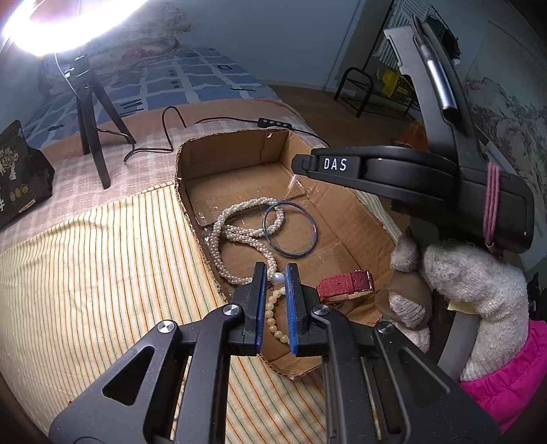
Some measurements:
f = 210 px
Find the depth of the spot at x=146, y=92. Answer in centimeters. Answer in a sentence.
Relative to the camera, the spot at x=146, y=92 sits at a depth of 47.8 cm.

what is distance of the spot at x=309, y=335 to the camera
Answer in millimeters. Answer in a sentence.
Looking through the camera, the spot at x=309, y=335 is about 69 mm away.

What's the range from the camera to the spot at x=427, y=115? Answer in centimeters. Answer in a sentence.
In this image, the depth of the spot at x=427, y=115 is roughly 6.5 cm.

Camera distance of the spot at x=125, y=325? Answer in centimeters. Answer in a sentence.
The spot at x=125, y=325 lies at roughly 14.8 cm from the camera.

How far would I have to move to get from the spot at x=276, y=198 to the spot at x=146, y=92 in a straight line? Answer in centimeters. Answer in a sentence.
The distance separating the spot at x=276, y=198 and the spot at x=146, y=92 is roughly 56.9 cm.

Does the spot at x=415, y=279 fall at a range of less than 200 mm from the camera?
yes

